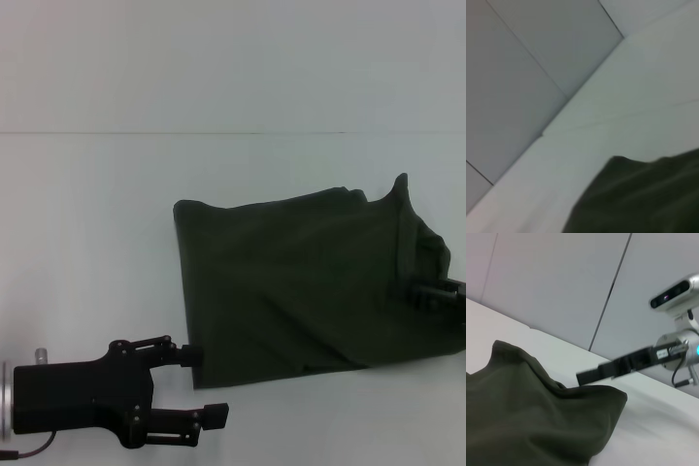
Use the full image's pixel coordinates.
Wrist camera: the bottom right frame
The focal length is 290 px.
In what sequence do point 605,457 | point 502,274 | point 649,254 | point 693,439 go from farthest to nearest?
point 502,274, point 649,254, point 693,439, point 605,457

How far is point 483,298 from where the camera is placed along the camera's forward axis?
36.99 inches

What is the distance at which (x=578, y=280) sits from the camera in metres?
0.832

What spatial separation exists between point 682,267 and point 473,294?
24.78 inches

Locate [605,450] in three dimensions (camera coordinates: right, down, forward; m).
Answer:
(0.031, 0.138, 0.403)

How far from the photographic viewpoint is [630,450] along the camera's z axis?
42.3 centimetres

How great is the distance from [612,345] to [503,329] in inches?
11.69

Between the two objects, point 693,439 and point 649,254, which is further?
point 649,254

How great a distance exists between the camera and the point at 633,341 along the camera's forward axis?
0.814 meters

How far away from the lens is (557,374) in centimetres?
60.0

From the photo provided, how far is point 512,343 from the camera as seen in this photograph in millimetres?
700

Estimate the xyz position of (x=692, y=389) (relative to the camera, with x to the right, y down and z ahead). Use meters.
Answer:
(0.294, 0.107, 0.787)

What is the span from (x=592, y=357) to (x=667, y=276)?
0.948 feet

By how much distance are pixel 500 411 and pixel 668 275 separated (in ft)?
1.863

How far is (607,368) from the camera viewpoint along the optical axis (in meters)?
0.438

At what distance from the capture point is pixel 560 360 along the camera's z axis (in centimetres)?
69.5

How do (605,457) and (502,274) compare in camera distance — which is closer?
(605,457)
